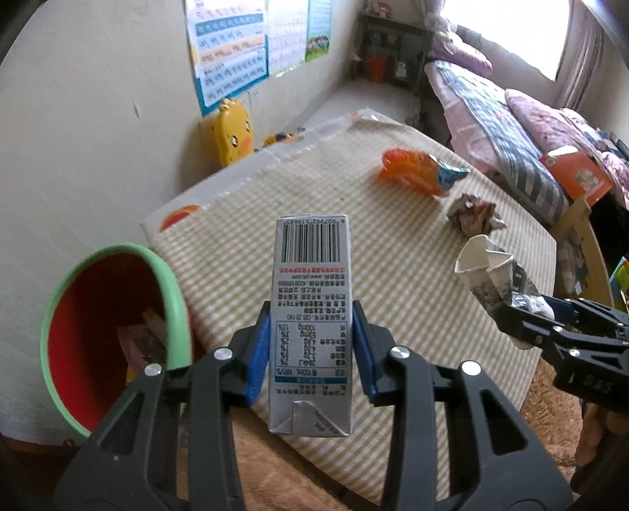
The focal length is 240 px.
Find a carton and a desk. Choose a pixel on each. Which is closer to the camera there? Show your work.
Carton: at (311, 311), depth: about 10.7 cm
Desk: at (392, 283), depth: about 25.7 cm
Comparison: 10.7 < 25.7
Closer: carton
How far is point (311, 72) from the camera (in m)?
1.120
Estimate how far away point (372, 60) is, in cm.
175.6
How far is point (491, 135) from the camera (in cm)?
44.6
